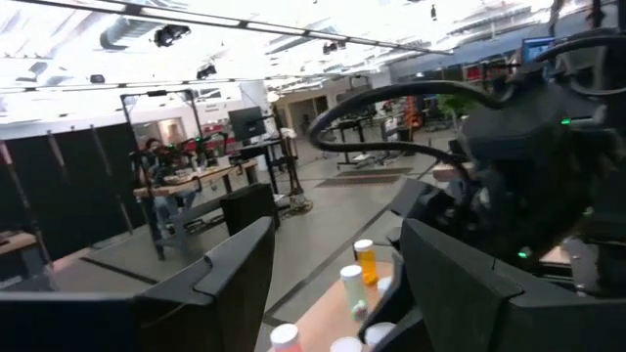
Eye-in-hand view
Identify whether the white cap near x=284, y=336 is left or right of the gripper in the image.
left
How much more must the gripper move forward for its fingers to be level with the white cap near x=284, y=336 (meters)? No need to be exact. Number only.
0.12
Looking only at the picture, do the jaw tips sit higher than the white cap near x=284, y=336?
yes
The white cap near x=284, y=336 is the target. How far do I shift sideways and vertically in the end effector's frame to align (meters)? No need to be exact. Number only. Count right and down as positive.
[-0.04, 0.18]
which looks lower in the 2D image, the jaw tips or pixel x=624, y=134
the jaw tips
